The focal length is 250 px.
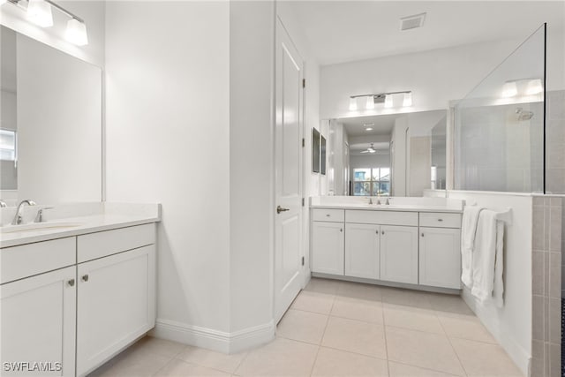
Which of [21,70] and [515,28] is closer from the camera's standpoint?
[21,70]

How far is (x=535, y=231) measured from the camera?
1439mm

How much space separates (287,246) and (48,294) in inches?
59.0

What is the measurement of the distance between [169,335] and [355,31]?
3184 millimetres

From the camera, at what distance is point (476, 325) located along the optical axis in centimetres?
201

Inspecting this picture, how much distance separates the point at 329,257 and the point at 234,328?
1.50m

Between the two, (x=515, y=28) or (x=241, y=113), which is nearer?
(x=241, y=113)

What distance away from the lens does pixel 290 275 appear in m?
2.29

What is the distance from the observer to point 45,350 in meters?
1.16

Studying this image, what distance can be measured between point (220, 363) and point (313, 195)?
1.96 metres

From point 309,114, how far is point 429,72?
1.50m

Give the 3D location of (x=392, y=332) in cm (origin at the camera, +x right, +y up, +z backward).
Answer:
(82, -108, -190)

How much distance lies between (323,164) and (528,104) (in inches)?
76.8

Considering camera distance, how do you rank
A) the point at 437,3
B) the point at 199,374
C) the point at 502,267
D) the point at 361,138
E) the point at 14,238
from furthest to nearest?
1. the point at 361,138
2. the point at 437,3
3. the point at 502,267
4. the point at 199,374
5. the point at 14,238

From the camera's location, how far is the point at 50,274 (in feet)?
3.86

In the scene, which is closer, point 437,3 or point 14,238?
point 14,238

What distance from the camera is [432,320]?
207 centimetres

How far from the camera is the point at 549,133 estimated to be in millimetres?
2512

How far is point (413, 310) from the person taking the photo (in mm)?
2252

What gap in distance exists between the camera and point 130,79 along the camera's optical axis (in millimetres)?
1864

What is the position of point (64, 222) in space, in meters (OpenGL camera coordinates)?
(-1.40, -0.21, -1.62)

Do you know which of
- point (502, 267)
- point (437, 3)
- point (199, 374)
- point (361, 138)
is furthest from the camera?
point (361, 138)

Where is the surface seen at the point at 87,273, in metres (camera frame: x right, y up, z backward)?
(-1.03, -0.45, -1.34)
